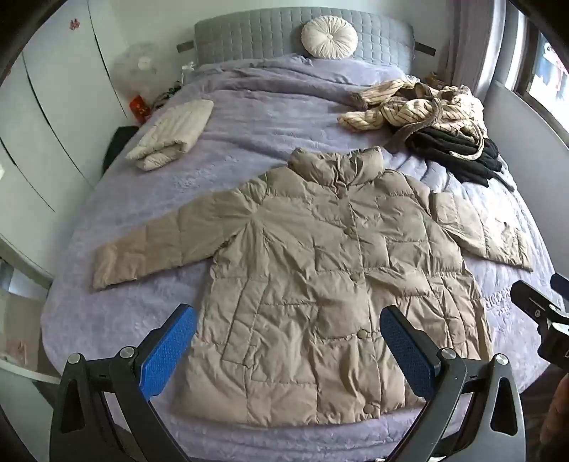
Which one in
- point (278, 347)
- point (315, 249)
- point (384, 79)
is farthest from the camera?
point (384, 79)

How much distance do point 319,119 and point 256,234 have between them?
0.562 m

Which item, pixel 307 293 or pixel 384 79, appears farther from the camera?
pixel 384 79

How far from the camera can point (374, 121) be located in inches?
23.64

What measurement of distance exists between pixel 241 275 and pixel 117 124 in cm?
202.5

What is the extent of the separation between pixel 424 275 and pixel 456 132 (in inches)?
21.30

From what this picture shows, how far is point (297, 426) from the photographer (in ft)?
0.644

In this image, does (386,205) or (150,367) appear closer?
(150,367)

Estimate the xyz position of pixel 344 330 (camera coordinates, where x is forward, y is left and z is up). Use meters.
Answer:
(0.271, -0.079, -0.118)

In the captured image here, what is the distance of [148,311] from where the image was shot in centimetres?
38.1

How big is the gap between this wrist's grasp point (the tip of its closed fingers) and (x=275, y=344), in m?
0.183

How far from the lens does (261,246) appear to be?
0.397 m

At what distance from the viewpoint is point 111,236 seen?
559mm

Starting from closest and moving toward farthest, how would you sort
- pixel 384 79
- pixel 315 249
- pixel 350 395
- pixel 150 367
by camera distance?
pixel 150 367, pixel 350 395, pixel 315 249, pixel 384 79

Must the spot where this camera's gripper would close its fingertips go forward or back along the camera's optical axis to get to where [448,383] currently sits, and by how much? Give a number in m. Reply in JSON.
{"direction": "back", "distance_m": 0.084}

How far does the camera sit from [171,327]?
0.297ft

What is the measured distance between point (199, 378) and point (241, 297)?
0.478ft

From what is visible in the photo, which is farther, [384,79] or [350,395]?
[384,79]

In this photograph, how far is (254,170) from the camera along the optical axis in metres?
0.594

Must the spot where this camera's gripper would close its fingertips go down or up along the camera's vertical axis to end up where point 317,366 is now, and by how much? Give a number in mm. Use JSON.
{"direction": "down", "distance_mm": 125}

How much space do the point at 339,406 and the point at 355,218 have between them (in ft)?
1.023

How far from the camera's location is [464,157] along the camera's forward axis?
445 mm

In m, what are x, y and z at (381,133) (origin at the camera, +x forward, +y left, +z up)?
(0.610, -0.314, 0.357)

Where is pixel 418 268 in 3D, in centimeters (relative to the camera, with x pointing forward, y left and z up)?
(30.4, -21.1, -4.2)

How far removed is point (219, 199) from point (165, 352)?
450mm

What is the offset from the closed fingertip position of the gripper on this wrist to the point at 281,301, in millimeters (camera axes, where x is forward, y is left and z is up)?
(191, 7, -55)

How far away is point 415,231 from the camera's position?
0.346 metres
